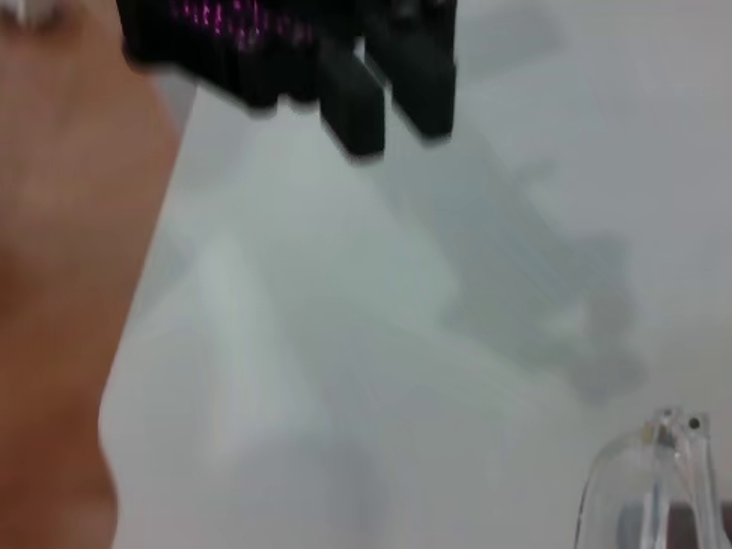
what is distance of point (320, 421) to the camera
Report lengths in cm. 41.0 centimetres
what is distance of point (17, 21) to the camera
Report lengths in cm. 161.6 centimetres
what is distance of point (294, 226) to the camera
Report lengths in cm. 47.3 centimetres
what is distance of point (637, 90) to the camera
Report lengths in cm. 50.2 centimetres
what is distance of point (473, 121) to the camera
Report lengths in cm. 50.1 centimetres
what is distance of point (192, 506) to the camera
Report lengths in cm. 39.5 centimetres
